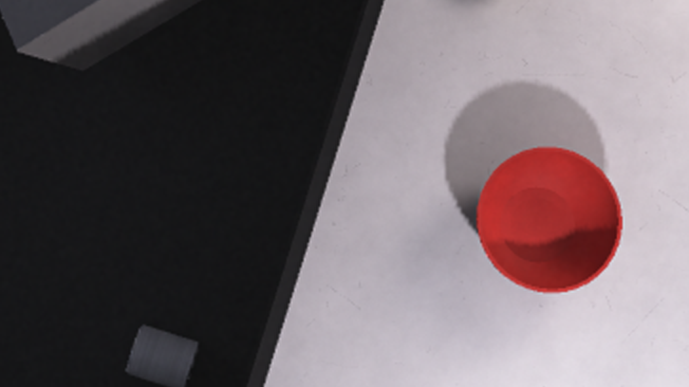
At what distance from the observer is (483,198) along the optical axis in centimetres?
98.0

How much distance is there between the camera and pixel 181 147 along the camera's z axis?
39.57 inches

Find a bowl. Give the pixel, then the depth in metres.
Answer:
[549, 221], 1.023 metres

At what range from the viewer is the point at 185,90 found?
1.011 m

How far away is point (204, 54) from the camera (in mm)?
1016
